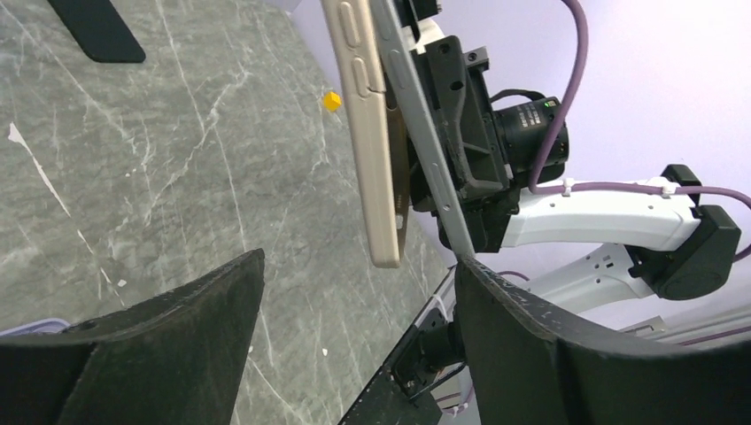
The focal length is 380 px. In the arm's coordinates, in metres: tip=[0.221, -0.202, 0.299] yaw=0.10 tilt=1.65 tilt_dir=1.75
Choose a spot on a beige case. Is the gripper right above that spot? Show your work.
Beige case: at (358, 92)
Where the gripper would land: (358, 259)
Gap right in the image ~ -0.045 m
Gap up in the image ~ 0.009 m
Image right, in the arm's axes = (cos(yaw), sin(yaw)) = (cos(0.10), sin(0.10)) = (0.995, 0.100)
Image up, in the arm's axes = (-sin(yaw), cos(yaw)) = (-0.100, 0.995)
Move = gap right * image right + gap up * image up = -0.045 * (0.995, 0.100) + 0.009 * (-0.100, 0.995) = (-0.046, 0.004) m
New position = tip + move = (0.221, -0.202) + (-0.046, 0.004) = (0.175, -0.198) m
Distance to move = sqrt((-0.046)**2 + 0.004**2) = 0.046 m
Lined up (within 0.02 m)? 0.046 >= 0.02, so no
